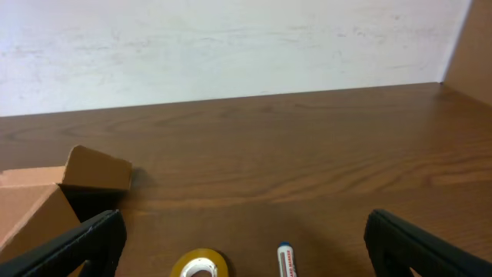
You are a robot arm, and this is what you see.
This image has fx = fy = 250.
Operator: How far in front of the tool tip does the blue-tipped marker located at 285,263 sit along the tool axis, ignoring sideways offset?
Robot: Roughly 3.6 inches ahead of the tips.
Operator: How far apart sideways are the gripper tips and the blue-tipped marker located at 285,263, and in what direction?
Robot: About 1.5 inches right.
